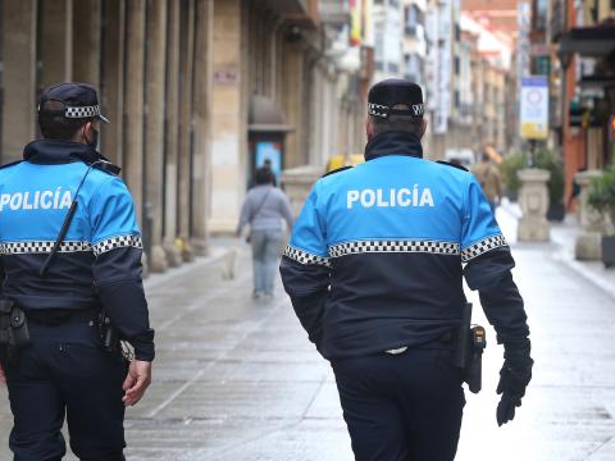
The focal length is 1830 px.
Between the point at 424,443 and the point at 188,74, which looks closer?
the point at 424,443

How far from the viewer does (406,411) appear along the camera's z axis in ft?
19.1

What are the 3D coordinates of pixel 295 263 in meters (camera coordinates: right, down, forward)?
(-0.04, 0.11, 6.08)

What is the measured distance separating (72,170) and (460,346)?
5.06 feet

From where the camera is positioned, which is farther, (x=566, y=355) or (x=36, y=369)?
(x=566, y=355)

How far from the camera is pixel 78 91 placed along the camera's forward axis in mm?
6405

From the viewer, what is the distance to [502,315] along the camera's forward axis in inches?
231

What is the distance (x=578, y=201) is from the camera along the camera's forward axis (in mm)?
53177

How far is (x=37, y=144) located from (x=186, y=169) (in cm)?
2596

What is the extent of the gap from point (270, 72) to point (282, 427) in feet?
136

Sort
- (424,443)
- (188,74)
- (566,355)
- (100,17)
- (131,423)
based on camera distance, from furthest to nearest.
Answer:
(188,74) > (100,17) > (566,355) > (131,423) > (424,443)

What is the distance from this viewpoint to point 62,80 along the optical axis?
22061 mm

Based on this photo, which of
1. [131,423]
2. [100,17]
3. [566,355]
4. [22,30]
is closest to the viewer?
[131,423]

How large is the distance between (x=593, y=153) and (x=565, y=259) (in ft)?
89.7

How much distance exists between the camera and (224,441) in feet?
34.4

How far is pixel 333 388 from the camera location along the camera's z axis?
13.1m

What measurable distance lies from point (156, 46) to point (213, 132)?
39.5ft

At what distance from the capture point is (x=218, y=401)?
1244 centimetres

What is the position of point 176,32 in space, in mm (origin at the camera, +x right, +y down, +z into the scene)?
(-2232, -3365, 31091)

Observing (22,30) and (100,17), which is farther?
(100,17)

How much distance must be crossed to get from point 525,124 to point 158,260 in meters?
32.6

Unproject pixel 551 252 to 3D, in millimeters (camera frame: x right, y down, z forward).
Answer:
(4594, 422, 34554)

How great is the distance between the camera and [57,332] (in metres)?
6.21
